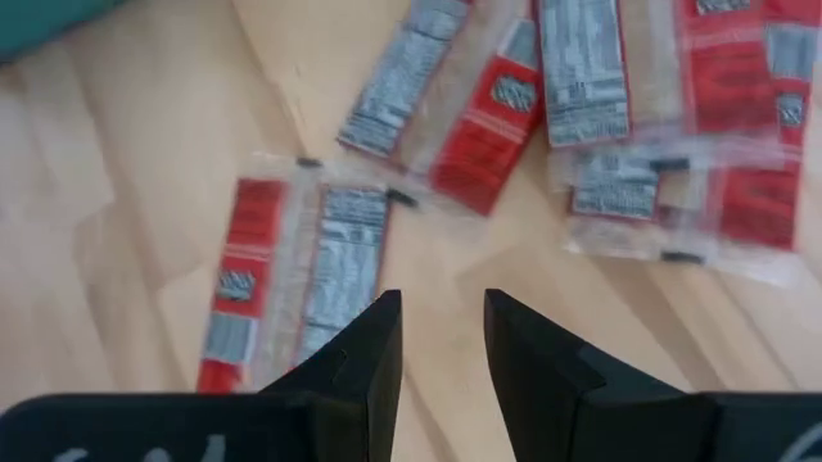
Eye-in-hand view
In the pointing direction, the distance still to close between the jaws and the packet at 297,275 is 13 centimetres.
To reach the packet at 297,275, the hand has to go left.
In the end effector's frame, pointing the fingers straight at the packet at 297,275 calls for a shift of 8 centimetres left and 6 centimetres down.
